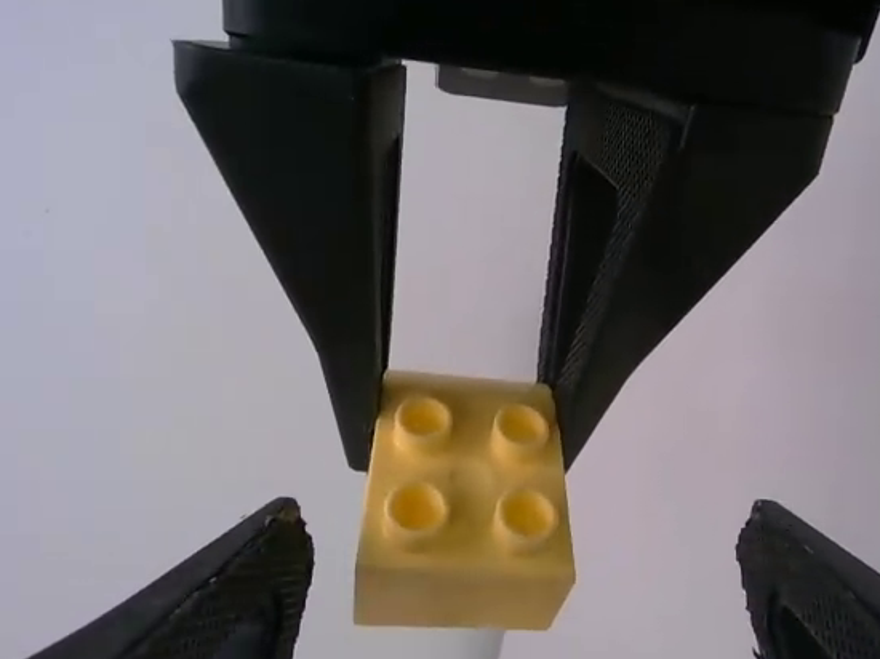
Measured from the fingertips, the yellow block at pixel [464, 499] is 10 millimetres away.
